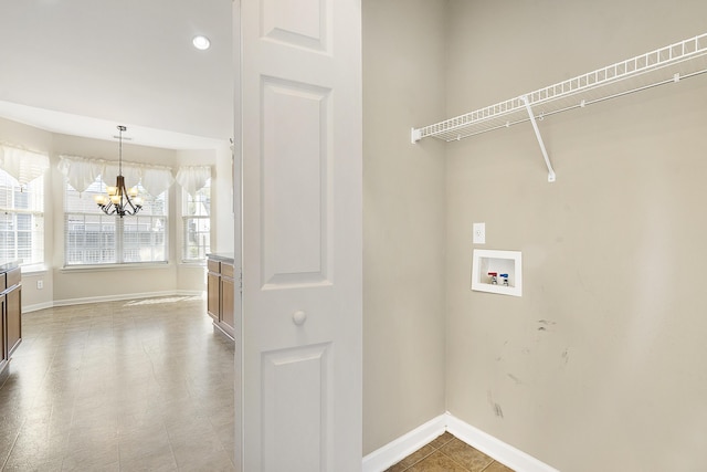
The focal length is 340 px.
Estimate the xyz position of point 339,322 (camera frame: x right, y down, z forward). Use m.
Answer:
(-0.05, 0.34, 1.34)

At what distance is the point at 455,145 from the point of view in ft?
6.65

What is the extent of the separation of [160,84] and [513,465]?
14.5ft

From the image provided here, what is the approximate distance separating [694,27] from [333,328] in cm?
174

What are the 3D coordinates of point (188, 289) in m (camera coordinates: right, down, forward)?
(-3.36, 1.08, 6.90)

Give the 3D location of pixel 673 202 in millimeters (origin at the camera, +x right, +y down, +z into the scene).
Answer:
(1220, -126, 1295)

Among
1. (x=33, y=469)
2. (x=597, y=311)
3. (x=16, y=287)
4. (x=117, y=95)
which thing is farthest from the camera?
(x=117, y=95)

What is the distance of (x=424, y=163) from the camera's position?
1959 millimetres

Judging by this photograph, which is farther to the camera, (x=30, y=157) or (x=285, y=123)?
(x=30, y=157)

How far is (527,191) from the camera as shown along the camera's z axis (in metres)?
1.73

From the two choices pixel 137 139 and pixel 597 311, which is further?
pixel 137 139

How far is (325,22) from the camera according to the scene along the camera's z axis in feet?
4.28

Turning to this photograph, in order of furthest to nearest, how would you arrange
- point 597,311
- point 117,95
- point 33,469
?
point 117,95 → point 33,469 → point 597,311

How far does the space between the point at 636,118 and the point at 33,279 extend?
7.58 m

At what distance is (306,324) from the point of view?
127 centimetres

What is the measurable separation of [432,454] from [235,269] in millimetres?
1549

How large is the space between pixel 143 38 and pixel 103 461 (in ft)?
9.90

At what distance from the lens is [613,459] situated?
1.45 metres

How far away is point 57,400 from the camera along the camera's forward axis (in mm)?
2576

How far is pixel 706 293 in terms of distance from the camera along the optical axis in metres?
1.23

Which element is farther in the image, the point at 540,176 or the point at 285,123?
the point at 540,176

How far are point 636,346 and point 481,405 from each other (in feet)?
2.82

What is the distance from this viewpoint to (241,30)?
45.6 inches
